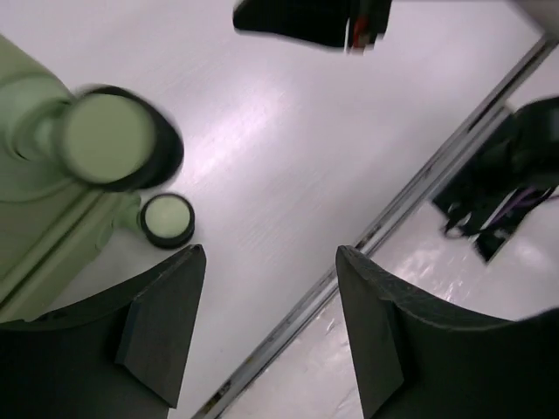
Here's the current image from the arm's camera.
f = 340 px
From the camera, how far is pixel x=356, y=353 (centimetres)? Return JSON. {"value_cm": 11.7}
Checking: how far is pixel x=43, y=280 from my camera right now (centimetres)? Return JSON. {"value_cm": 29.6}
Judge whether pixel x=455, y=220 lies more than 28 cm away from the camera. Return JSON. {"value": true}
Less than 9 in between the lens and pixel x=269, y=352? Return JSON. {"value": false}
